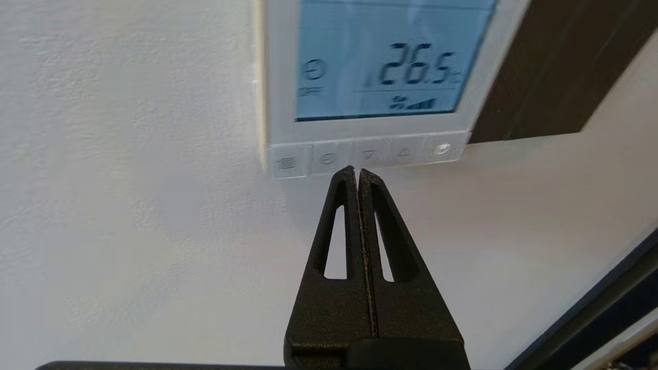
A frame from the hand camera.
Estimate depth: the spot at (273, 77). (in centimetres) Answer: Looks like 10.2 centimetres.
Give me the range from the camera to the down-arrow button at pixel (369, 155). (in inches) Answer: The depth is 5.3 inches.
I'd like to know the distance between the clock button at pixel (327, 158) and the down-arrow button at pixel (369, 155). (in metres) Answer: That's roughly 0.017 metres.
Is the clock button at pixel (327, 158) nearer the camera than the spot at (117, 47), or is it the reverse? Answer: The closer one is the spot at (117, 47).
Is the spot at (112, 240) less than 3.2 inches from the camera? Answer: no
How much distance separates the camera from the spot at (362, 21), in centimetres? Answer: The camera is 9.9 centimetres from the spot at (362, 21).
